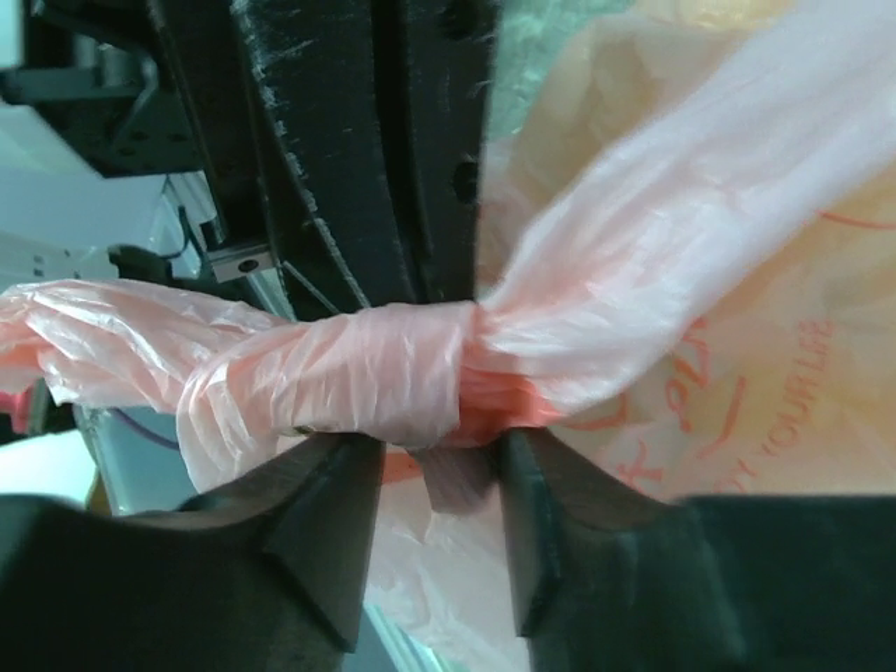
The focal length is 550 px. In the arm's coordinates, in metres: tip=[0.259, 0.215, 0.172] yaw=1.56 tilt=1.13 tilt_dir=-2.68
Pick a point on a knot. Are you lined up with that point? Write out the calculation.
Knot: pixel (377, 371)
Going straight down, the gripper lands at: (439, 401)
Error right in the image: about 0.018 m (measured in the arm's xy plane; from this camera angle, the point appears left of the landing spot)
Error up in the image: about 0.008 m
Image right, in the arm's axes = (cos(yaw), sin(yaw)) = (cos(1.56), sin(1.56)) = (0.011, 1.000)
Image up, in the arm's axes = (-sin(yaw), cos(yaw)) = (-1.000, 0.011)
Move = error right * image right + error up * image up = 0.018 * (0.011, 1.000) + 0.008 * (-1.000, 0.011) = (-0.008, 0.018) m
Goal = tip + move = (0.259, 0.215) + (-0.008, 0.018) = (0.251, 0.233) m
Length of the move = sqrt((-0.008)^2 + 0.018^2) = 0.01970 m
Lined up (within 0.02 m)? 0.01970 < 0.02, so yes
